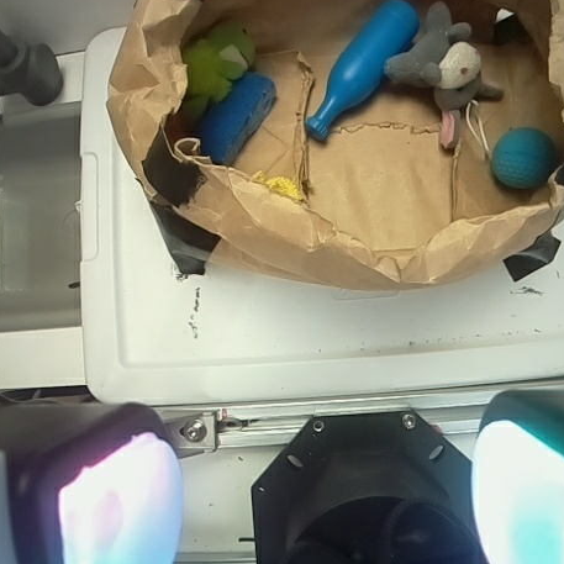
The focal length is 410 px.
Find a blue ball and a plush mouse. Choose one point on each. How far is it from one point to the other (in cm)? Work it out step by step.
Blue ball: at (523, 154), depth ≈ 25.8 cm
Plush mouse: at (414, 68), depth ≈ 26.5 cm
Offset in the image plane ≈ 9.2 cm
Depth offset = 26.5 - 25.8 = 0.7 cm
Distance = √(offset in the image plane² + depth offset²) = √(9.2² + 0.7²) = 9.2 cm
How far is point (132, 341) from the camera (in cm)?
29.9
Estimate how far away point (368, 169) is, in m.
0.290
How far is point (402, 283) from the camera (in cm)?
16.2
